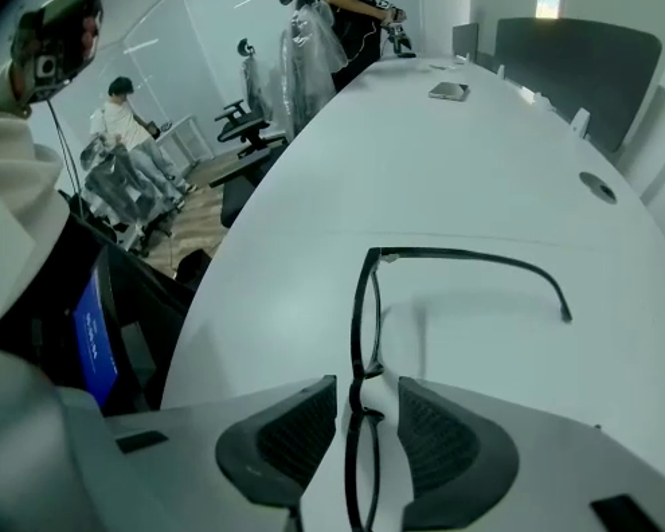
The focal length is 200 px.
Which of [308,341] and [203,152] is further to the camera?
[203,152]

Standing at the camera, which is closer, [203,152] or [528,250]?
[528,250]

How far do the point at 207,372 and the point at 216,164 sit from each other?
316.1 centimetres

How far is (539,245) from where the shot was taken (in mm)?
121

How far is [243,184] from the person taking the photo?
92.1 cm

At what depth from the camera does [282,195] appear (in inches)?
9.71

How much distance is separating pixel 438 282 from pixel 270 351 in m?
0.134

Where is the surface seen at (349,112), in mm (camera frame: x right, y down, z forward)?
(27, -324, 374)

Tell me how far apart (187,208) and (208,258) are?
4.820ft

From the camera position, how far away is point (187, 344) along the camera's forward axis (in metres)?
0.168

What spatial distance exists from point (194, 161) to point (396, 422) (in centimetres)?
383.9

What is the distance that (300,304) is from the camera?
157mm

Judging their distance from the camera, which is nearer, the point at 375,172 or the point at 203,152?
the point at 375,172

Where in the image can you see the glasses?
(364, 316)

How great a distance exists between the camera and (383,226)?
176 millimetres

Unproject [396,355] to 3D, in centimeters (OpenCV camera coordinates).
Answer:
(4.0, 5.7, 11.7)

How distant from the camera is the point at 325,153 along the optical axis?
282 millimetres

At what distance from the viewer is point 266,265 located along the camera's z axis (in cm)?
19.0
